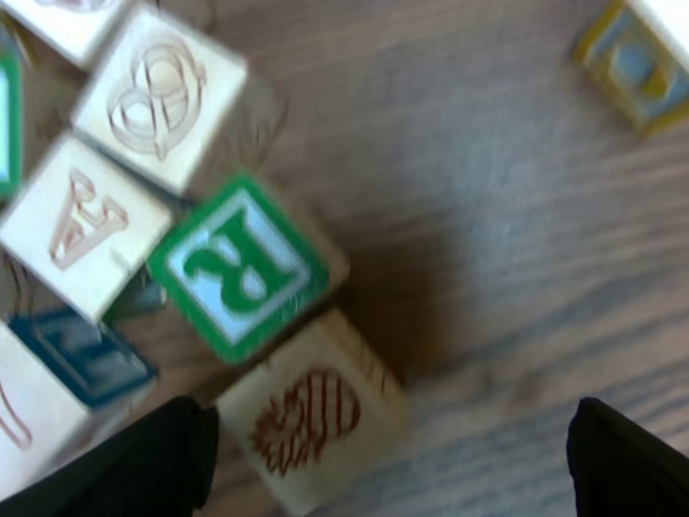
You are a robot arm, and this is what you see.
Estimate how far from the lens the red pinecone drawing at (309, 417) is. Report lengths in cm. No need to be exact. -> 10 cm.
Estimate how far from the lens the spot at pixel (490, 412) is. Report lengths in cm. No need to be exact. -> 12 cm.
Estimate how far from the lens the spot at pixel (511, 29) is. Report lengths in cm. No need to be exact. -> 12 cm.
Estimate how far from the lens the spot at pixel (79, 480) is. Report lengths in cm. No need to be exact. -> 7 cm.
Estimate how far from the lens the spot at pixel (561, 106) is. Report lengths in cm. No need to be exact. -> 12 cm.
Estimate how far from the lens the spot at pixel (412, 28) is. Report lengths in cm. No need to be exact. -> 12 cm.
